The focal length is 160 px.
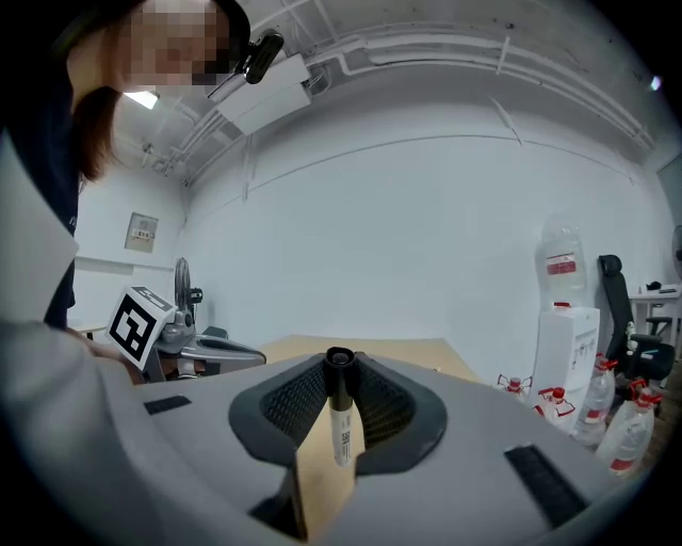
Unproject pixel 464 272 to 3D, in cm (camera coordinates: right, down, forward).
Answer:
(68.2, 0.1, 77.4)

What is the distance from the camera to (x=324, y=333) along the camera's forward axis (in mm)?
1016

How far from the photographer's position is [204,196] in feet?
6.013

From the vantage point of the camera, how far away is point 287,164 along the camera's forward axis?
4.275ft

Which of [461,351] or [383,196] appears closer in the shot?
[461,351]

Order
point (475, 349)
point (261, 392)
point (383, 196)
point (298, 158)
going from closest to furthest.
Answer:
point (261, 392) → point (475, 349) → point (383, 196) → point (298, 158)

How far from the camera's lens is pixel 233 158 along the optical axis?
167.6 cm

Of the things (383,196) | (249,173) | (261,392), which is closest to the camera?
(261,392)

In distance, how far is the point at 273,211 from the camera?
50.21 inches

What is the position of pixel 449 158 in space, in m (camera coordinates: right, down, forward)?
(0.730, -0.776, 0.840)

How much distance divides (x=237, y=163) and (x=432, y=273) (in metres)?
2.444

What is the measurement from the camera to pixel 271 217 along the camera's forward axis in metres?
1.277

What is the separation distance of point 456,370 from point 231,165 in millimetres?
2831

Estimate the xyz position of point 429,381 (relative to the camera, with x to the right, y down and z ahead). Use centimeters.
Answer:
(4.1, 5.1, 6.1)

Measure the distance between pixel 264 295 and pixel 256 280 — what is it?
0.533 ft

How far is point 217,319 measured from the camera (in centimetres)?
143.0

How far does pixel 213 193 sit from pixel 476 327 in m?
3.026

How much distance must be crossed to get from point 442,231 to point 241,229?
5.518 feet

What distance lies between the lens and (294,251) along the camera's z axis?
115.4cm

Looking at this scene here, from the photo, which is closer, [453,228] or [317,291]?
[453,228]

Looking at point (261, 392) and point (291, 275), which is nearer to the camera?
point (261, 392)

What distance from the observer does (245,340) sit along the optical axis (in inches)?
49.59

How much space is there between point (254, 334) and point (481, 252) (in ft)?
5.713
